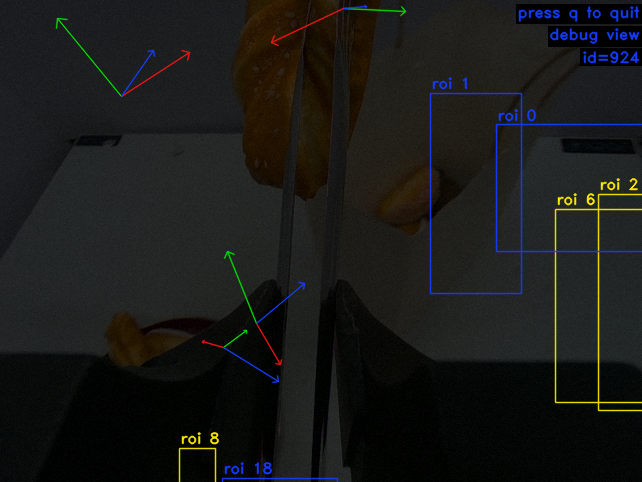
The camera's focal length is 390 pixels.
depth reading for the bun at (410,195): 55 cm
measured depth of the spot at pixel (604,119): 65 cm
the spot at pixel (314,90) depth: 15 cm
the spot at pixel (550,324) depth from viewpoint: 52 cm
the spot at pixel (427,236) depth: 29 cm
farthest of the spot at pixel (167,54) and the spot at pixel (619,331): the spot at pixel (167,54)
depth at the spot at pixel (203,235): 68 cm
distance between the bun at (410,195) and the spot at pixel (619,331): 32 cm
